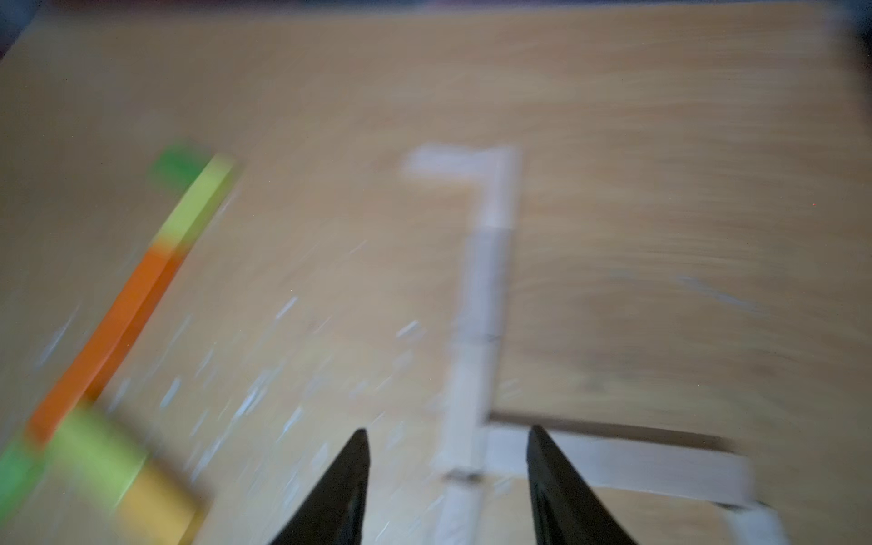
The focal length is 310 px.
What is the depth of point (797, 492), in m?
0.211
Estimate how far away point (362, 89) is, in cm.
37.9
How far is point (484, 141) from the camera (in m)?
0.335
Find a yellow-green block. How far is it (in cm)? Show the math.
Pixel: (186, 222)
Endpoints: (166, 251), (230, 160)
Size in pixels = √((230 - 166)² + (251 - 160)²) = 111 px
Physical size ≈ 11.7 cm
Depth = focal length · physical size / size in pixels = 310 · 11.7 / 111 = 32.7 cm
